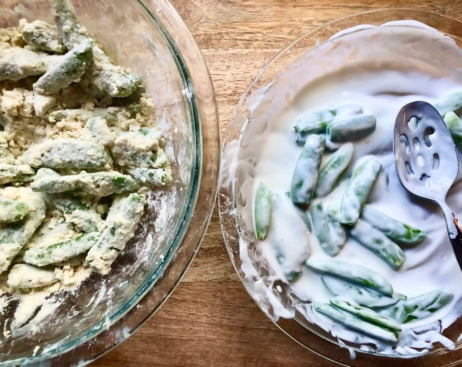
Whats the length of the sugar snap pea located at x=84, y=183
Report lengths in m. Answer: 0.073 metres.
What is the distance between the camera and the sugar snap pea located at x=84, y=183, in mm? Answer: 348 millimetres.
